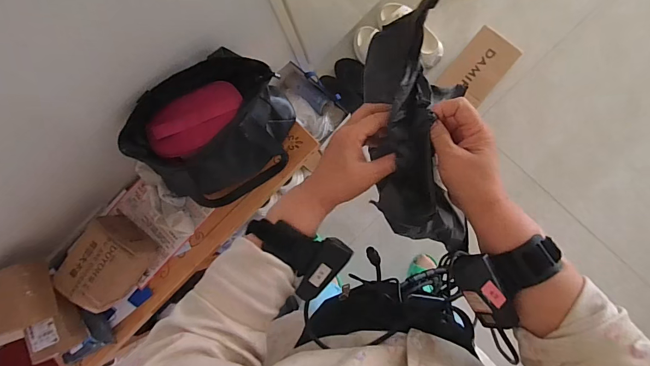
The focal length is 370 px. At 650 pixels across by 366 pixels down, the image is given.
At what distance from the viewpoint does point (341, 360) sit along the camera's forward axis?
12.82 inches

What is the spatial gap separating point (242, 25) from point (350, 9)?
0.523 meters

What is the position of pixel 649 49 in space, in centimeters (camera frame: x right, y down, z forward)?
(105.8, -43.7, 126.9)

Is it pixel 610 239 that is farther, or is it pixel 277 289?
pixel 610 239

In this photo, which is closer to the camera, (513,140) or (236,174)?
(236,174)

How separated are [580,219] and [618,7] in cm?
69.7

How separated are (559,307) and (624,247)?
1.169 m

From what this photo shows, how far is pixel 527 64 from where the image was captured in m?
1.266

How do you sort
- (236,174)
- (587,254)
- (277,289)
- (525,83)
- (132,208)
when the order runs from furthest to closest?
(525,83) → (587,254) → (132,208) → (236,174) → (277,289)

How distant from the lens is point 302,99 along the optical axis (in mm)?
1046

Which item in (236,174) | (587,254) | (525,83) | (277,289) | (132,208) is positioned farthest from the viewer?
(525,83)

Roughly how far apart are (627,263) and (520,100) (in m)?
0.609

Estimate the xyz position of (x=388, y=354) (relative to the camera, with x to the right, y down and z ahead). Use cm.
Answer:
(5.9, 16.2, 35.4)

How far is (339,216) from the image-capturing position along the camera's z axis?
4.171 feet

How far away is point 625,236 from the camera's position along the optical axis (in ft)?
3.975

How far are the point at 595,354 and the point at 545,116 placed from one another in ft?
3.793

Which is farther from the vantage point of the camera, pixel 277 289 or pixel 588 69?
pixel 588 69

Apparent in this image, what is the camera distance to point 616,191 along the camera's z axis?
1238 mm

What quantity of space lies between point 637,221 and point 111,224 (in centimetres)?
152.1

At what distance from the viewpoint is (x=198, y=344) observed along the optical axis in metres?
0.330

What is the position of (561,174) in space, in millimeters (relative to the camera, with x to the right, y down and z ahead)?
(777, -29, 1262)

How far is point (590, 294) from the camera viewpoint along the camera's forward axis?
1.062 ft

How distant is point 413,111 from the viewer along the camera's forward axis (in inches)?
15.37
